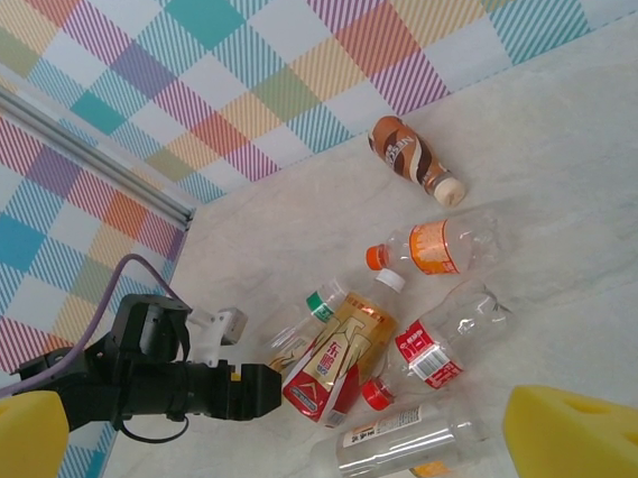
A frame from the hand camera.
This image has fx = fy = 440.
Measured horizontally, which side edge of the photo is a longer distance from the orange-labelled bottle at (438,244): right or left?
Answer: left
To tow the orange-labelled bottle at (438,244) closer to the centre of the photo, which side of it should the rope be tied to, right or left?
Answer: left
